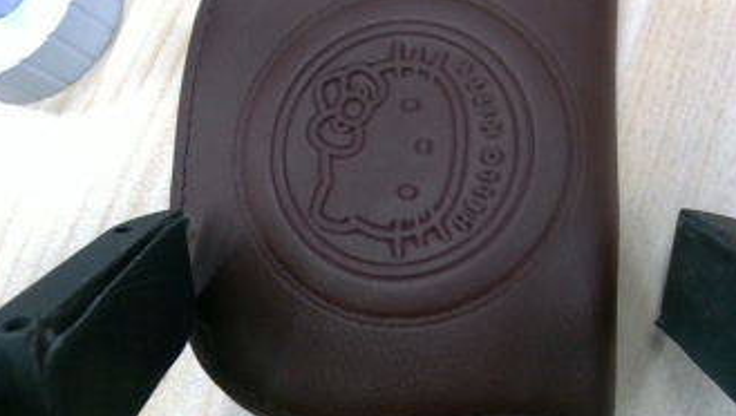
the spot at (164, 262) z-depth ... 8 centimetres
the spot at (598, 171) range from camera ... 8 centimetres
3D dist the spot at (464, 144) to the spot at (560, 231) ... 2 centimetres
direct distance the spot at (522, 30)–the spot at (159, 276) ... 8 centimetres
